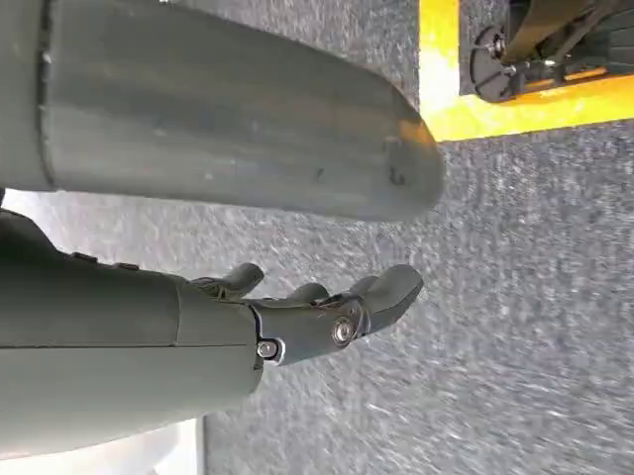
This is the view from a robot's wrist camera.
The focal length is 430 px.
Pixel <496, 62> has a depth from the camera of 50.1 centimetres.
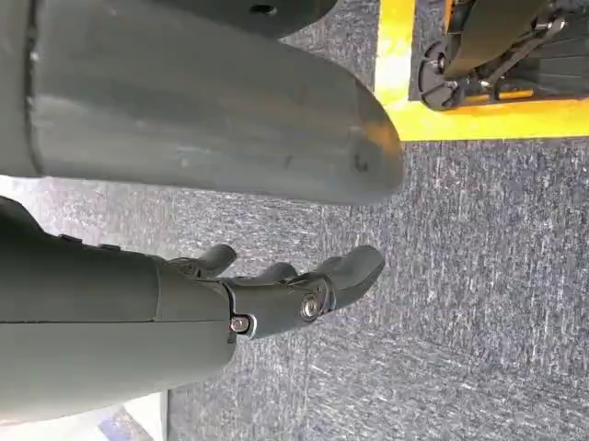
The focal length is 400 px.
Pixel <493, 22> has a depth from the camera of 30.3 centimetres.
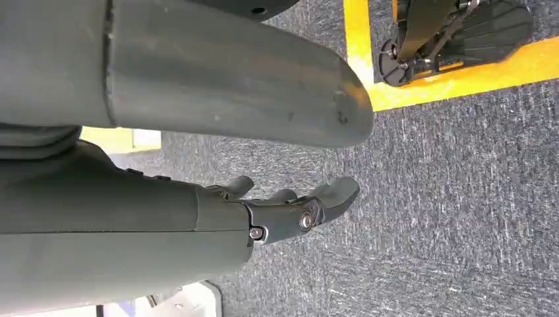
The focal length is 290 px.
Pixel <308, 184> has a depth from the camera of 71.1 centimetres.
